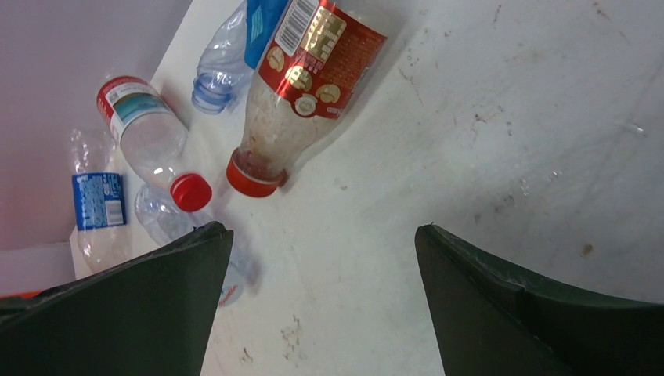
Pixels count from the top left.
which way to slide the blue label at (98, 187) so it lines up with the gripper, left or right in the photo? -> Right
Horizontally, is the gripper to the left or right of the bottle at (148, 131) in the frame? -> Right
